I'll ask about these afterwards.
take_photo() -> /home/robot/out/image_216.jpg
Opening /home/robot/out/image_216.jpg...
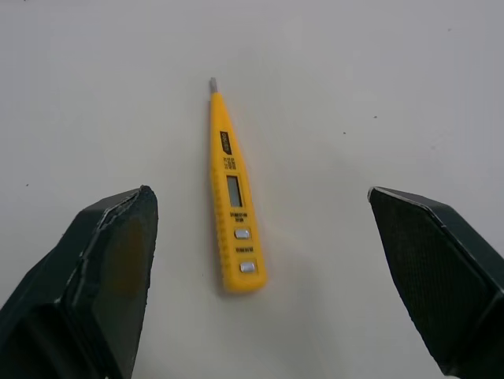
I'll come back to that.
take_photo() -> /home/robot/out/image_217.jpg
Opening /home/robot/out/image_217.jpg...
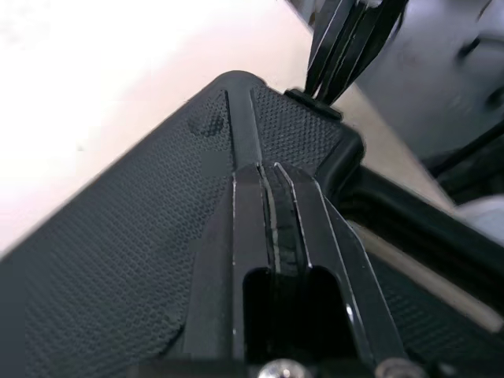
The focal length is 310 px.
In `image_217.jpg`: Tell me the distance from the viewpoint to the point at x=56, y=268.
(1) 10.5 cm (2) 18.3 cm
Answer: 1
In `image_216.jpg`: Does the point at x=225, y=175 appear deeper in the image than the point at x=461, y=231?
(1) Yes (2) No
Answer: 1
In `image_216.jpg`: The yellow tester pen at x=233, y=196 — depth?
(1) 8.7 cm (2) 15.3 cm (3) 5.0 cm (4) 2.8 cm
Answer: 2
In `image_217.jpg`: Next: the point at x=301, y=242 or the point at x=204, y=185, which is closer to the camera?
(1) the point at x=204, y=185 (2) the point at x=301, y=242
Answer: 2
